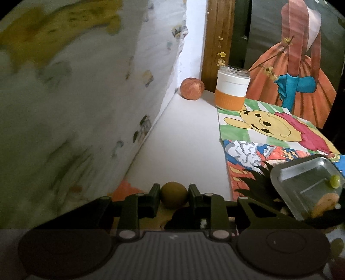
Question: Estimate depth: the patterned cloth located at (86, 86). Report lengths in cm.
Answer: about 5.8 cm

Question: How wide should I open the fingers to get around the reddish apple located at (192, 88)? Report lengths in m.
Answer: about 0.064 m

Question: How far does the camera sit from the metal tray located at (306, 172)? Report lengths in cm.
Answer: about 20.7 cm

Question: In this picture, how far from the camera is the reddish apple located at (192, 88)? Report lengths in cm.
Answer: about 38.5 cm

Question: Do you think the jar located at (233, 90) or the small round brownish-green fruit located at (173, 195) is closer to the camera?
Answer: the small round brownish-green fruit

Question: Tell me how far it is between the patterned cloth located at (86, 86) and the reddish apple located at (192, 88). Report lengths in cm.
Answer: about 36.1 cm

